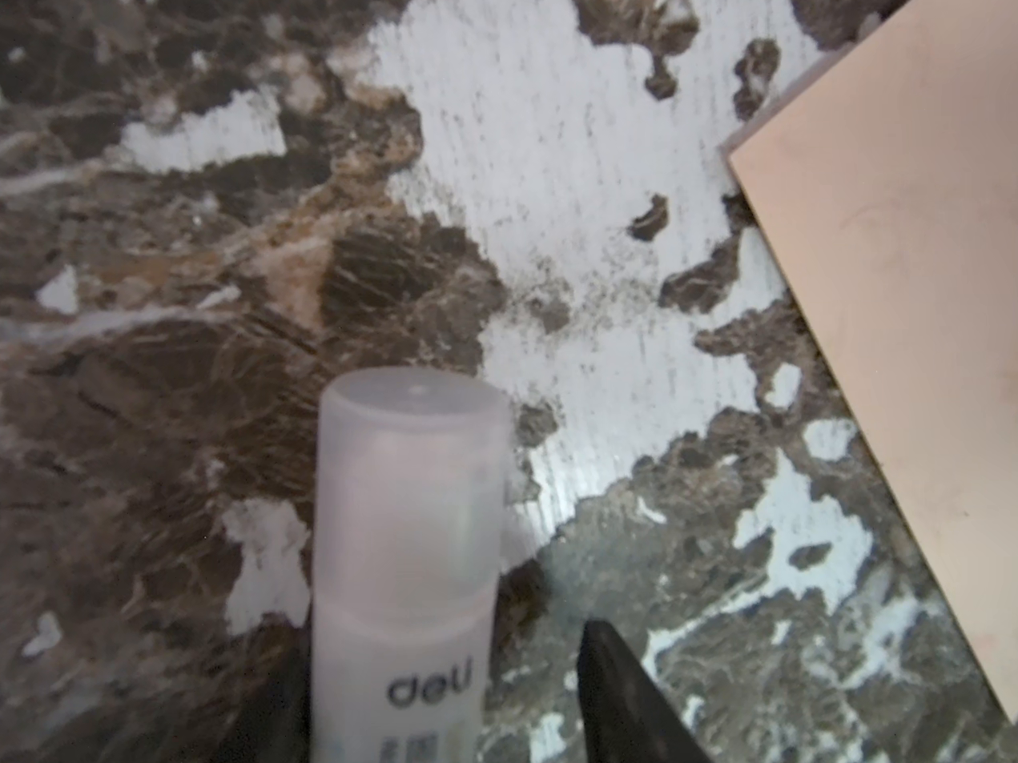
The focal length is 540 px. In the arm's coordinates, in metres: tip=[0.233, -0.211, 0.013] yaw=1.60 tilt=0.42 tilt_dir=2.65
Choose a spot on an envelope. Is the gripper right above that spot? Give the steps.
Envelope: pixel (988, 193)
Going straight down, the gripper lands at: (448, 654)
Error right in the picture ≈ 0.121 m
Error up in the picture ≈ 0.078 m
Picture right, in the arm's axes = (cos(yaw), sin(yaw)) = (cos(1.60), sin(1.60)) = (-0.029, 1.000)
Picture up, in the arm's axes = (-sin(yaw), cos(yaw)) = (-1.000, -0.029)
Move = error right × picture right + error up × picture up = 0.121 × (-0.029, 1.000) + 0.078 × (-1.000, -0.029) = (-0.082, 0.119) m
Goal = tip + move = (0.233, -0.211) + (-0.082, 0.119) = (0.151, -0.092) m
Distance to move = √((-0.082)² + 0.119²) = 0.145 m
Lined up (within 0.02 m)? 0.145 ≥ 0.02, so no
